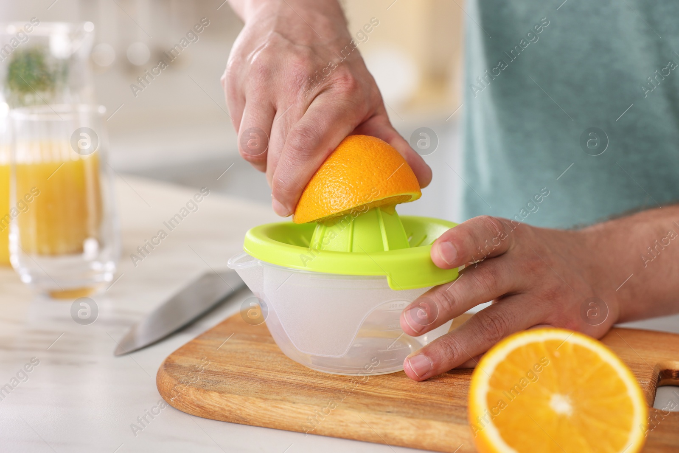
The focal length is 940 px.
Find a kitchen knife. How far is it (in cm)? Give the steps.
Pixel: (180, 309)
Endpoints: (114, 353), (236, 274)
Apparent size = √((236 - 114)² + (353 - 274)²) = 145 px
True size ≈ 9.9 cm
Distance = focal length × true size / apparent size = 940 × 9.9 / 145 = 64.2 cm
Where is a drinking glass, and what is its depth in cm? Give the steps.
Pixel: (63, 200)
Endpoints: (56, 105), (68, 296)
Apparent size = √((68 - 56)² + (296 - 105)²) = 191 px
True size ≈ 13.7 cm
Distance = focal length × true size / apparent size = 940 × 13.7 / 191 = 67.4 cm
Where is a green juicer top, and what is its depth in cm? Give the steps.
Pixel: (357, 247)
Endpoints: (245, 241), (457, 269)
Apparent size = √((457 - 245)² + (269 - 241)²) = 214 px
True size ≈ 12.8 cm
Distance = focal length × true size / apparent size = 940 × 12.8 / 214 = 56.2 cm
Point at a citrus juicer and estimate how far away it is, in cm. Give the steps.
Pixel: (344, 287)
Endpoints: (251, 289), (456, 277)
Apparent size = √((456 - 251)² + (289 - 277)²) = 205 px
True size ≈ 11.7 cm
Distance = focal length × true size / apparent size = 940 × 11.7 / 205 = 53.6 cm
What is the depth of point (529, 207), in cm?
88.4
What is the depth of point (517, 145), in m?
0.889
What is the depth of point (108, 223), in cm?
69.4
